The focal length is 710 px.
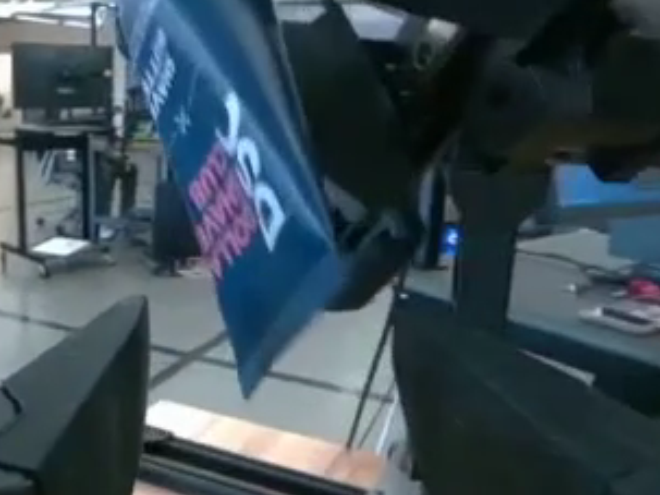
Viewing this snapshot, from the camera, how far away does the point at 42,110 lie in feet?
13.184

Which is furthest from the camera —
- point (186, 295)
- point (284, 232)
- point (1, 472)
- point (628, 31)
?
point (186, 295)

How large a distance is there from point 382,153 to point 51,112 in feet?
14.167

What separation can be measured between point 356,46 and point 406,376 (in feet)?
0.334

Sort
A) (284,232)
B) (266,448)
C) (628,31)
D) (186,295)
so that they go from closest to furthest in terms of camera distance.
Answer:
(284,232)
(628,31)
(266,448)
(186,295)

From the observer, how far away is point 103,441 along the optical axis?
76 mm

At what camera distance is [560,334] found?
0.924m

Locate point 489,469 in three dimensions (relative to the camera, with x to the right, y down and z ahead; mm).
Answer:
(17, 24, 83)

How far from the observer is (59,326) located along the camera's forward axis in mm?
3451

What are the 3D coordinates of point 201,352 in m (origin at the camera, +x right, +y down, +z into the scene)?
(-0.603, 0.484, 3.257)

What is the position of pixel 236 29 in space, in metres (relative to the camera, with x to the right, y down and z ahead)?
(-0.017, -0.039, 0.122)

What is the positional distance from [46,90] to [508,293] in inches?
158.41

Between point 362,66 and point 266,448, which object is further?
point 266,448

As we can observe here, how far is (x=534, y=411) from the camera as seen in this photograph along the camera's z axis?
0.075 meters

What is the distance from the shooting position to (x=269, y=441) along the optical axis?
0.845 metres

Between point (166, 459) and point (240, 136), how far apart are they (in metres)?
0.744

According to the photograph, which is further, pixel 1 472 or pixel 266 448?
pixel 266 448

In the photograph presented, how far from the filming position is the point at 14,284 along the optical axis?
4.024 m

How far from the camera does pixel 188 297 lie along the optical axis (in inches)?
157.53

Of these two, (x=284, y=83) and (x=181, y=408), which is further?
(x=181, y=408)

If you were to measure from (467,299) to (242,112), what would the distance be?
0.491 metres

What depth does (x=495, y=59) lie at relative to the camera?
6.85 inches

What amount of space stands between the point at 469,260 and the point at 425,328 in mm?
485
